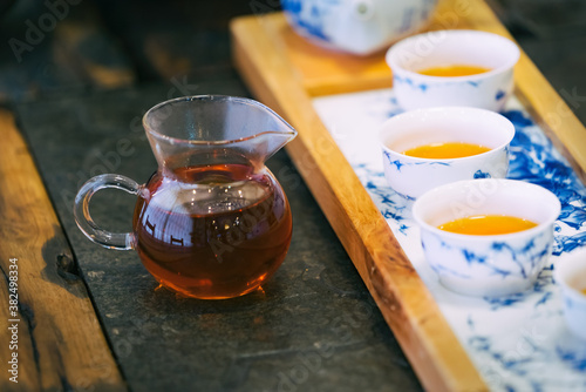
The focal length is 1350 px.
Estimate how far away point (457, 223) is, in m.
0.602
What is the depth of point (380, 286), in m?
0.607
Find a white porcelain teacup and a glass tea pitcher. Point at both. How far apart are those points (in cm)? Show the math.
White porcelain teacup: at (486, 250), depth ≈ 56.6 cm
Glass tea pitcher: at (205, 198), depth ≈ 60.5 cm
Difference in the image plane ≈ 12.3 cm
Depth difference = 60.5 - 56.6 = 3.9 cm
Distance = sqrt(difference in the image plane^2 + depth difference^2) = sqrt(12.3^2 + 3.9^2) = 12.9 cm
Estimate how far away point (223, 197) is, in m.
0.603
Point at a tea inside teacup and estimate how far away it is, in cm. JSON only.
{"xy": [488, 224], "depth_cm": 60.0}
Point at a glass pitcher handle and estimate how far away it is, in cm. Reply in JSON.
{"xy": [89, 222], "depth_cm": 63.0}
